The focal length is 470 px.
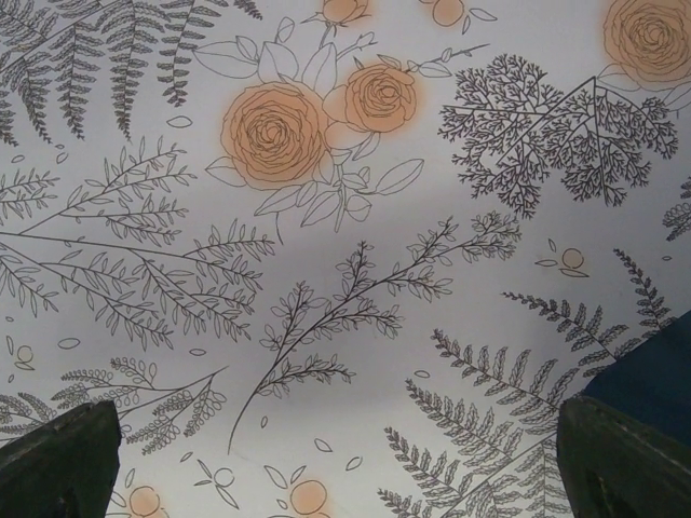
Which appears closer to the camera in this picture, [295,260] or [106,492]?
[106,492]

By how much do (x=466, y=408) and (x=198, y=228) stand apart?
11.5cm

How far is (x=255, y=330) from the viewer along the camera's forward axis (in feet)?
0.54

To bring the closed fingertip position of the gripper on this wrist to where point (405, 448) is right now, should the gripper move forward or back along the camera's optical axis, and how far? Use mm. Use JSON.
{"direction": "forward", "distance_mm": 68}

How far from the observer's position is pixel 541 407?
0.541 feet

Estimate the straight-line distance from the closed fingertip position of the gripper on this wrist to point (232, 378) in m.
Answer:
0.08

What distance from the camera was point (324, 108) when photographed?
0.566 feet

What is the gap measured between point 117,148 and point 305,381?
110mm

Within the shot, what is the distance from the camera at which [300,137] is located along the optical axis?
0.17 m

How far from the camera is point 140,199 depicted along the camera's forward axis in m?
0.17

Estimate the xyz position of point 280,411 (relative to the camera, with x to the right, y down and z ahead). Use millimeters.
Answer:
(-23, 54, 163)

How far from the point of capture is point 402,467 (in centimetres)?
16.2

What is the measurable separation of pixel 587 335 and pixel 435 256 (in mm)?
60

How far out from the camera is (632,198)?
0.17 metres

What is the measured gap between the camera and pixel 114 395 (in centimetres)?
16.3

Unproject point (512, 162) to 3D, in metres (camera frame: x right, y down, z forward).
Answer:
(0.060, -0.035, 0.172)

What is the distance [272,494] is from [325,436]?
0.03m

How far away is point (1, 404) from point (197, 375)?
7.2cm

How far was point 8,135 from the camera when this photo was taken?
17.0 cm

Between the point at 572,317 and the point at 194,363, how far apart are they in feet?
0.44

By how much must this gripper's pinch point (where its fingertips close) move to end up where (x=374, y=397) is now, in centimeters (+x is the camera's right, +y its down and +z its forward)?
(1.2, 1.4, 6.9)

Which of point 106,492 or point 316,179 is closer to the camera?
point 106,492

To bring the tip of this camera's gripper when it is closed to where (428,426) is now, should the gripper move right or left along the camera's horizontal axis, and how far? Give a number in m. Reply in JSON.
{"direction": "right", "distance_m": 0.031}

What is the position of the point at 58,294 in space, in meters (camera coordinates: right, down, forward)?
(-0.105, 0.013, 0.165)

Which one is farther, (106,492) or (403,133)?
(403,133)
